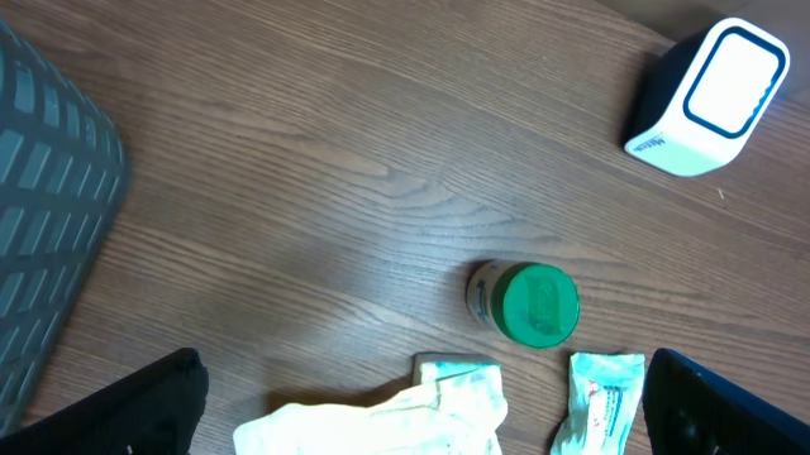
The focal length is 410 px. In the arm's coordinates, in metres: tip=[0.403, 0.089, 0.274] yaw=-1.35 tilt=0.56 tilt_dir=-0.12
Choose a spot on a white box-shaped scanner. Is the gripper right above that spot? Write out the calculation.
White box-shaped scanner: at (718, 76)
Going straight down, the gripper lands at: (340, 287)
Gap right in the picture ~ 0.325 m
Gap up in the picture ~ 0.192 m
Picture right, in the arm's axes = (cos(yaw), sin(yaw)) = (cos(-1.35), sin(-1.35)) = (0.219, -0.976)
Picture up, in the arm's axes = (-sin(yaw), cos(yaw)) = (0.976, 0.219)
Move = gap right * picture right + gap up * picture up = 0.325 * (0.219, -0.976) + 0.192 * (0.976, 0.219) = (0.259, -0.275) m
Target = tip + move = (0.403, 0.089) + (0.259, -0.275) = (0.662, -0.186) m
Length of the move = sqrt(0.259**2 + (-0.275)**2) = 0.378 m
Lined up (within 0.02 m)? 0.378 >= 0.02, so no
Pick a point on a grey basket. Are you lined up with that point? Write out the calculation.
Grey basket: at (63, 157)
Going straight down, the gripper lands at: (340, 287)
Gap right in the picture ~ -0.158 m
Gap up in the picture ~ 0.080 m
Picture right, in the arm's axes = (cos(yaw), sin(yaw)) = (cos(-1.35), sin(-1.35)) = (0.219, -0.976)
Picture up, in the arm's axes = (-sin(yaw), cos(yaw)) = (0.976, 0.219)
Move = gap right * picture right + gap up * picture up = -0.158 * (0.219, -0.976) + 0.080 * (0.976, 0.219) = (0.043, 0.172) m
Target = tip + move = (0.403, 0.089) + (0.043, 0.172) = (0.446, 0.261) m
Length of the move = sqrt(0.043**2 + 0.172**2) = 0.177 m
Lined up (within 0.02 m)? 0.177 >= 0.02, so no
